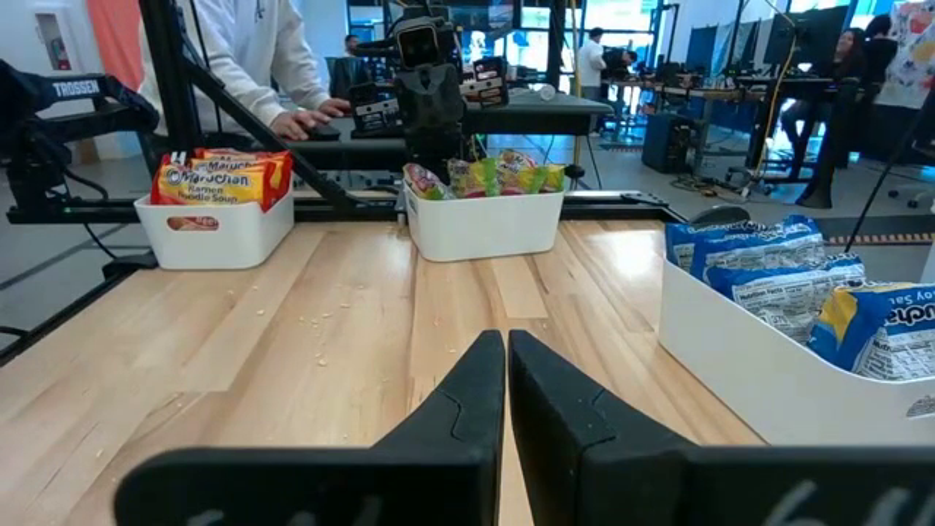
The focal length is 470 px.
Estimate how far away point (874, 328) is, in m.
0.27
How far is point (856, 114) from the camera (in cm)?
369.9
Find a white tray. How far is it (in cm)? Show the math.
Location: (485, 227)
Edge pixels: (481, 257), (484, 197)
Size in pixels = √((484 - 481)² + (257 - 197)²) = 60 px
True size ≈ 7.8 cm
Distance from the camera = focal length × true size / size in pixels = 470 × 7.8 / 60 = 61.1 cm
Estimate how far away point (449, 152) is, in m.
0.68
